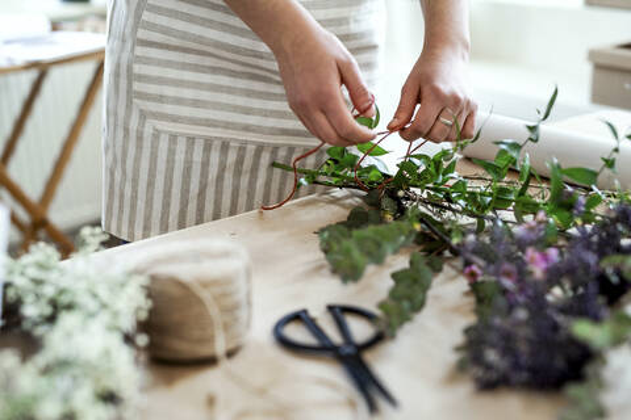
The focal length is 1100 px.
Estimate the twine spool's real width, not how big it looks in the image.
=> The twine spool: about 10.8 cm.
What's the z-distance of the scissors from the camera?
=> Maybe 98.7 cm.
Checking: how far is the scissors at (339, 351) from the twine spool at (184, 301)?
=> 14.8 cm or so.
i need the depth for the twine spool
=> It's 94.7 cm away.
